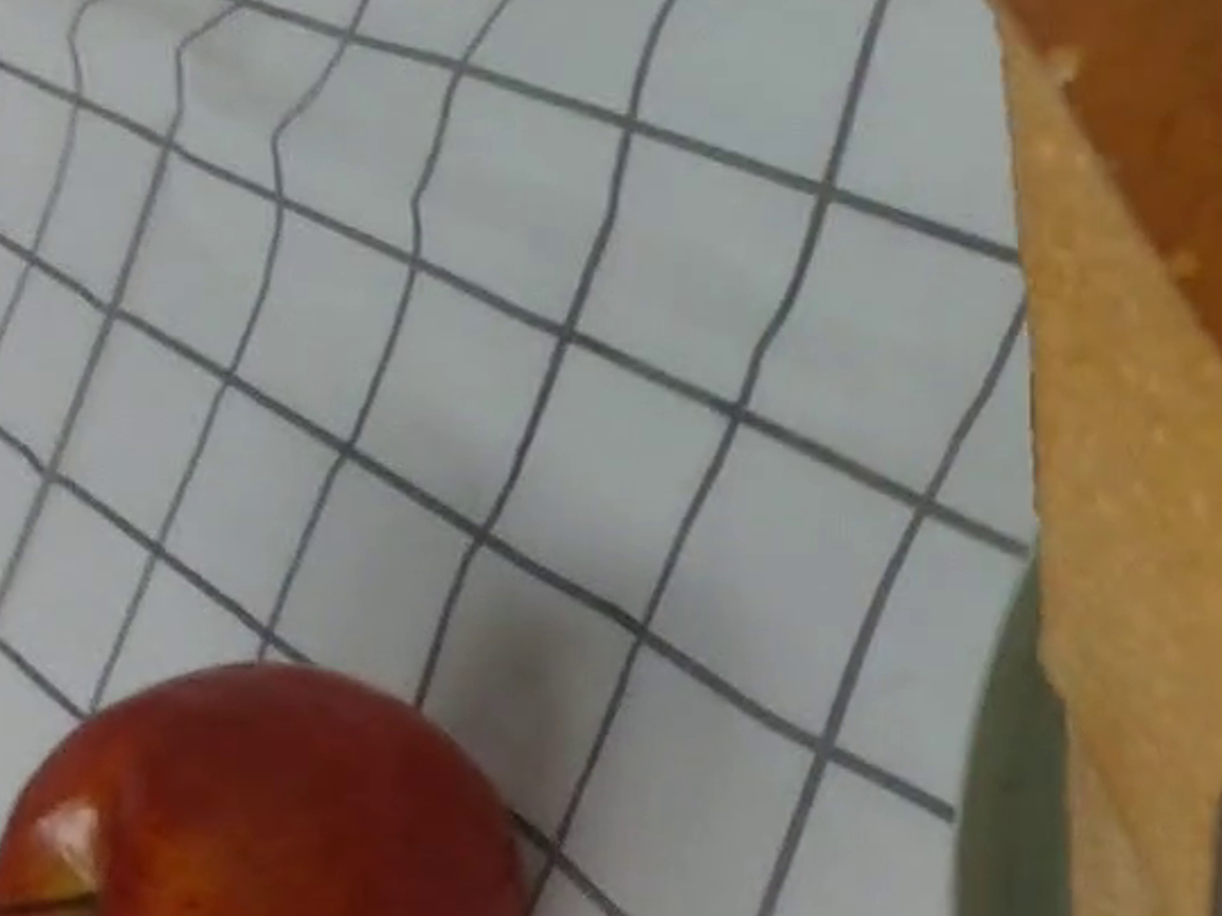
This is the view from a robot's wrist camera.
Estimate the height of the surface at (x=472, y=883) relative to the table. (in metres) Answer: 0.020
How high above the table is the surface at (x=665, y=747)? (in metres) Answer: 0.000
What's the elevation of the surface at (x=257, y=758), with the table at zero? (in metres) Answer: 0.057
